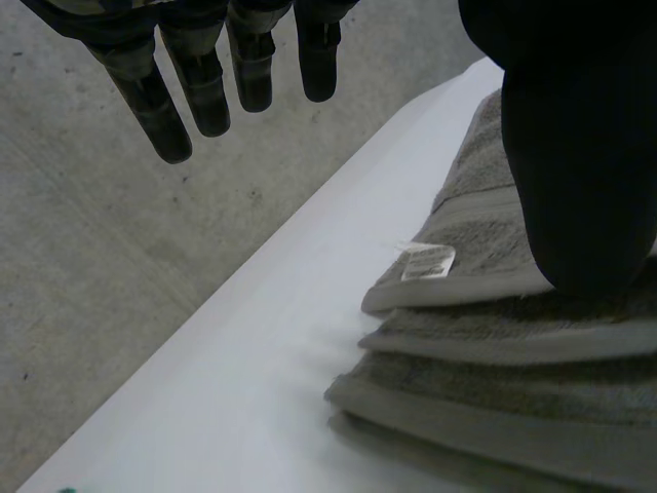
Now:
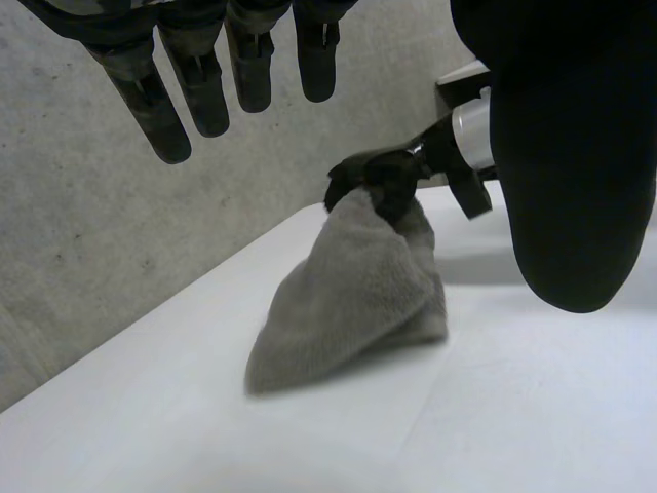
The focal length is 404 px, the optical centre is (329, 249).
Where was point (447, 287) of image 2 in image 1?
hidden
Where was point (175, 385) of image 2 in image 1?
[287, 289]
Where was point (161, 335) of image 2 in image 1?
[276, 254]
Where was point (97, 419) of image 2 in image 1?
[227, 331]
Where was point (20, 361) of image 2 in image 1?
[168, 296]
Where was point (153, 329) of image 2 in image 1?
[270, 251]
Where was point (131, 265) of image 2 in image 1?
[240, 197]
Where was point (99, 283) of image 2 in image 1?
[215, 220]
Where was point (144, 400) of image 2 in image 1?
[262, 307]
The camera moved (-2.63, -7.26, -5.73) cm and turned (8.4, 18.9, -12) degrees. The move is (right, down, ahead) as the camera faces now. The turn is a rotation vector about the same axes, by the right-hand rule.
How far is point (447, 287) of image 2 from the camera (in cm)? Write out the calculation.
In image 1: hidden, so can't triangulate
Estimated depth: about 46.4 cm
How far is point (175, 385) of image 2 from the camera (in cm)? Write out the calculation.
In image 1: (287, 289)
Lens distortion: small
Without the rotation = (287, 289) rotated by (-8.4, -18.9, 12) degrees = (124, 331)
Shift in y = 331 - 385 = -54 px
Pixels from centre = 331 - 249 = 82 px
Depth = (focal length * move down - pixels from centre * move ahead) / shift = (404 * (-7.26) - 82 * (-5.73)) / (-54) = (-2933.04 - (-469.86)) / (-54) = -2463.18 / (-54) = 45.6 cm
